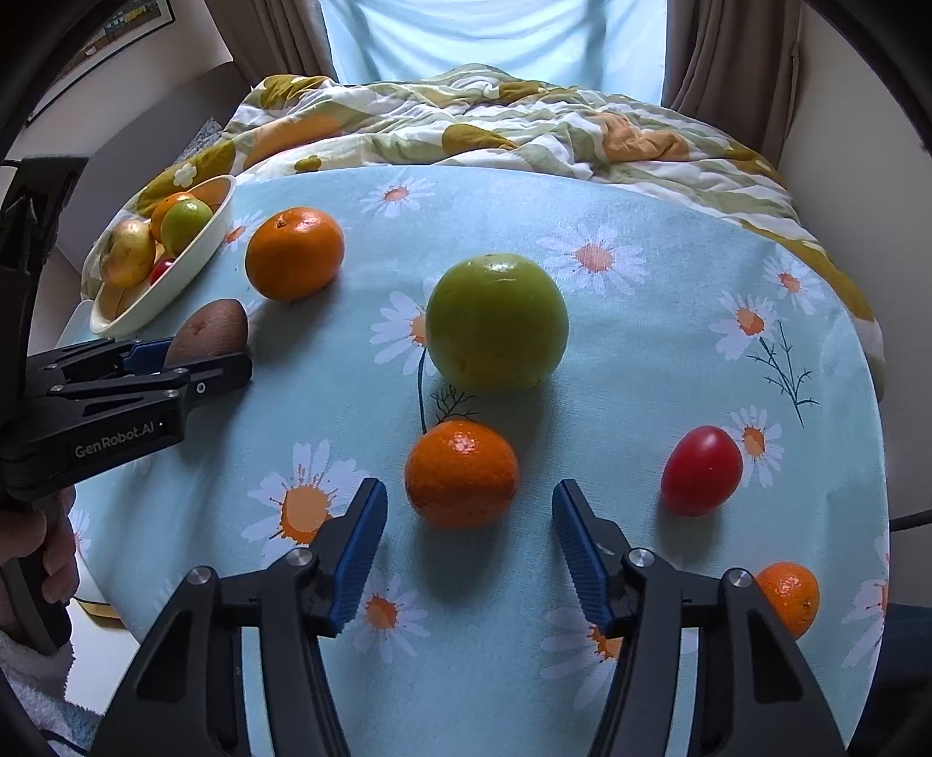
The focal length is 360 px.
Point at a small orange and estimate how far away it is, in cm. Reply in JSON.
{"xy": [461, 471], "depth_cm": 10.3}
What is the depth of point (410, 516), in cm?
13.1
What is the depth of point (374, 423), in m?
0.150
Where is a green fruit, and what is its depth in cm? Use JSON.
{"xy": [496, 314], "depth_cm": 11.1}
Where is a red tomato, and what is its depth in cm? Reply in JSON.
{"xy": [703, 469], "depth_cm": 10.2}
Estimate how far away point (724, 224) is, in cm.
18.8
